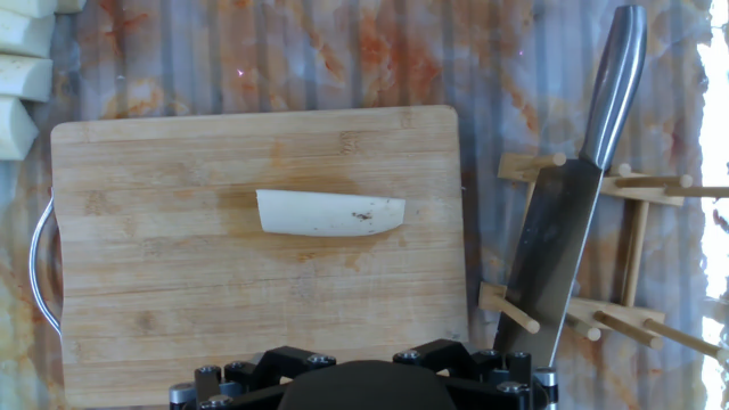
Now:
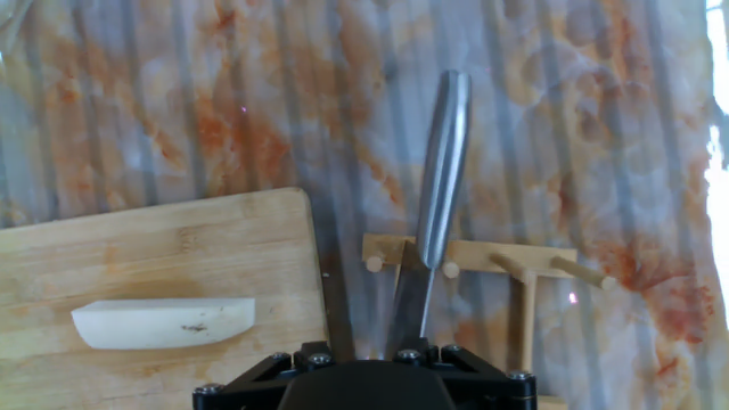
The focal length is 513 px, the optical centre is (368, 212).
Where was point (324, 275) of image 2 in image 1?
[462, 187]
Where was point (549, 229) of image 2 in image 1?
[661, 164]
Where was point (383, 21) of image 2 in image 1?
out of view
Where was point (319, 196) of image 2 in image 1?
[463, 117]
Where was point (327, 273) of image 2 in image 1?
[464, 187]
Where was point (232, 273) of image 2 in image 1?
[386, 176]
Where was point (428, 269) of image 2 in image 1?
[599, 170]
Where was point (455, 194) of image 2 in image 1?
[626, 109]
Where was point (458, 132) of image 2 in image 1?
[635, 56]
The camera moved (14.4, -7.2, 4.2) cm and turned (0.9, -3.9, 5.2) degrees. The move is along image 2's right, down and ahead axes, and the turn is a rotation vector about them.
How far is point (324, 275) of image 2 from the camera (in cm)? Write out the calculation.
Match in image 1: (462, 187)
Lens distortion: small
Corrected for the turn = (462, 187) rotated by (-0.9, 3.9, -5.2) degrees = (496, 185)
Parallax in x = 496 - 324 = 172 px
Pixels from centre = 496 - 368 = 128 px
Depth = (focal length · move right - pixels from centre · move ahead) / parallax = (513 · 14.4 - 128 · 4.2) / 172 = (7387.2 - 537.6) / 172 = 6849.6 / 172 = 39.8 cm
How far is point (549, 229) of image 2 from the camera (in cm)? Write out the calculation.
Match in image 1: (661, 164)
Lens distortion: small
Corrected for the turn = (661, 164) rotated by (-0.9, 3.9, -5.2) degrees = (703, 141)
Parallax in x = 703 - 549 = 154 px
Pixels from centre = 703 - 368 = 335 px
Depth = (focal length · move right - pixels from centre · move ahead) / parallax = (513 · 14.4 - 335 · 4.2) / 154 = (7387.2 - 1407) / 154 = 5980.2 / 154 = 38.8 cm
